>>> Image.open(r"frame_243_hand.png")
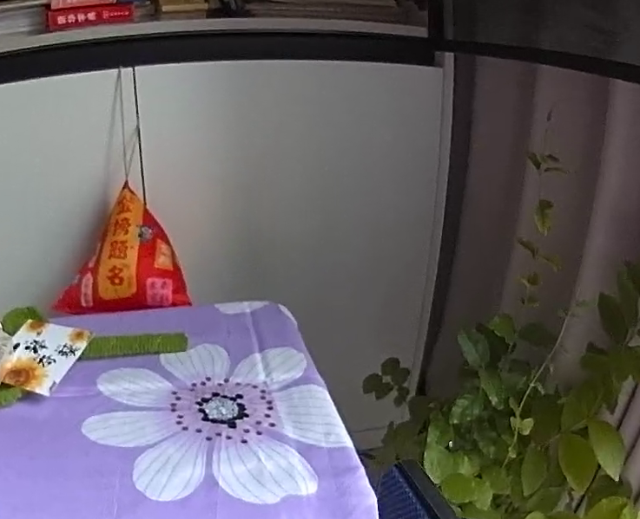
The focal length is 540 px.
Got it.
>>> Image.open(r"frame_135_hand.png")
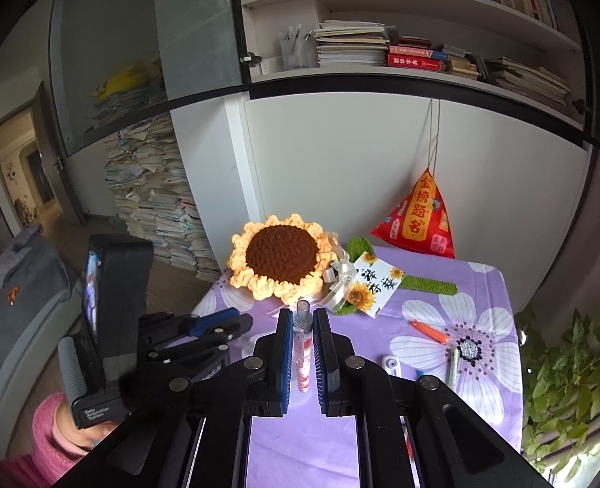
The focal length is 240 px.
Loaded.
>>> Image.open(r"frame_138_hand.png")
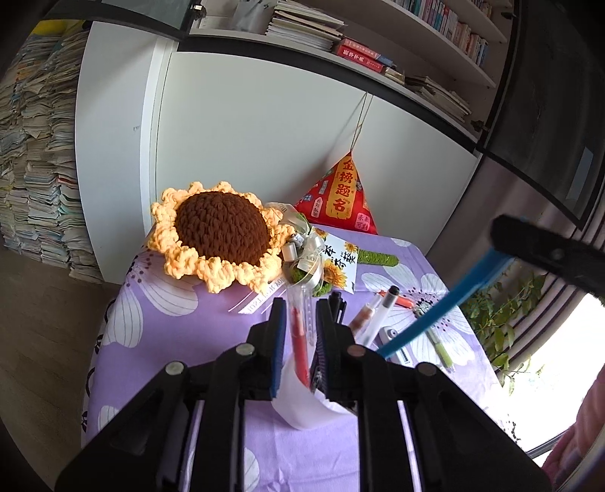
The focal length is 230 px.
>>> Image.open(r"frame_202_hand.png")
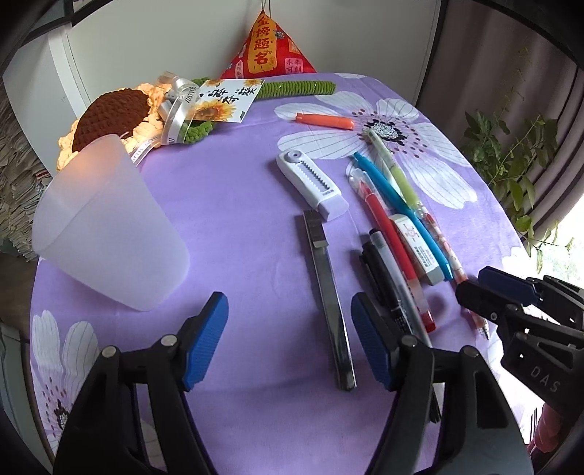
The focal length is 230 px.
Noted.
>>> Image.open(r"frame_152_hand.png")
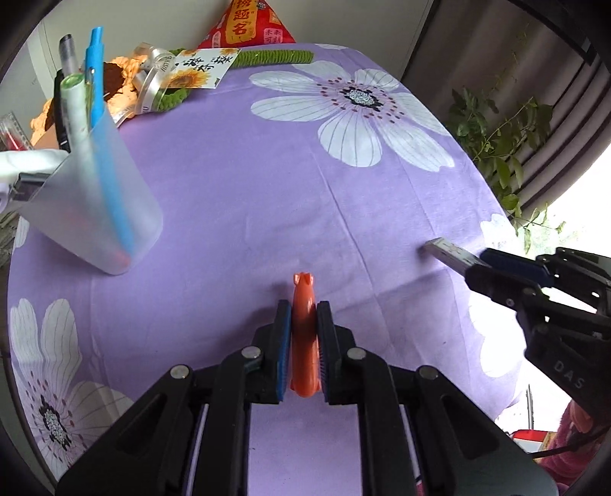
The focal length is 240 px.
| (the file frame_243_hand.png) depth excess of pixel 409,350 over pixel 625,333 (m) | 0.48 |
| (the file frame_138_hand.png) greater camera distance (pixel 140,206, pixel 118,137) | pixel 140,206 |
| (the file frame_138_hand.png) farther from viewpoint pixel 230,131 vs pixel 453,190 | pixel 453,190 |
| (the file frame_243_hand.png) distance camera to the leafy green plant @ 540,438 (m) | 0.62 |
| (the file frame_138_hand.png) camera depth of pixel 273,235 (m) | 0.33 |
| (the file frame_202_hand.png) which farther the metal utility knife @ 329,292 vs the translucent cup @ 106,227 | metal utility knife |
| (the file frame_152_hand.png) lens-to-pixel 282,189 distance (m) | 0.17 |
